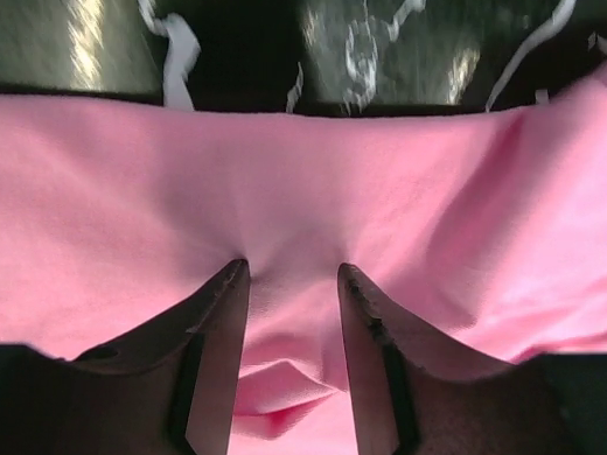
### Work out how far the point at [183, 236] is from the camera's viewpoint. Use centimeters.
13.8

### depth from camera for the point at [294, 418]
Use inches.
7.5

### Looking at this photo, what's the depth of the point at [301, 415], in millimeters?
190

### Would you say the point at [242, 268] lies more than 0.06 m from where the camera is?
Yes.

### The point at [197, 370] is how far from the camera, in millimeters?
80

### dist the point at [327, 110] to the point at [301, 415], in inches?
5.0

